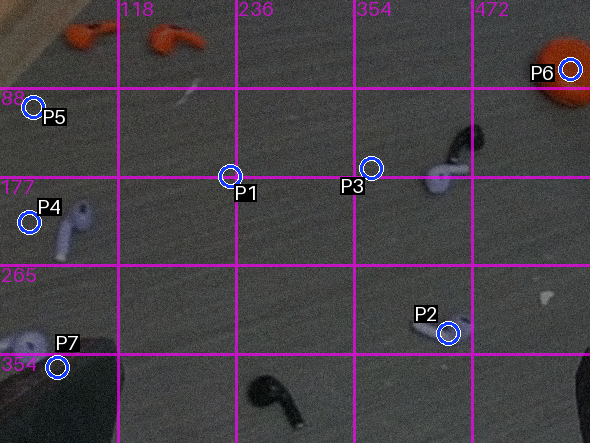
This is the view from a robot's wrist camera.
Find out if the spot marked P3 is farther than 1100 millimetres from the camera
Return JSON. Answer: {"value": false}
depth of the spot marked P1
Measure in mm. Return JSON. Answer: {"value_mm": 447}
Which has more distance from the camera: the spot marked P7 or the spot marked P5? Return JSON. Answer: {"value": "spot marked P5"}
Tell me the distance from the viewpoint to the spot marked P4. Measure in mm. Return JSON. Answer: {"value_mm": 411}
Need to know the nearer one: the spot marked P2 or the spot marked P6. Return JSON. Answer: {"value": "spot marked P2"}
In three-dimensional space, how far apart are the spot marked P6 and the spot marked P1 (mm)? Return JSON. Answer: {"value_mm": 241}
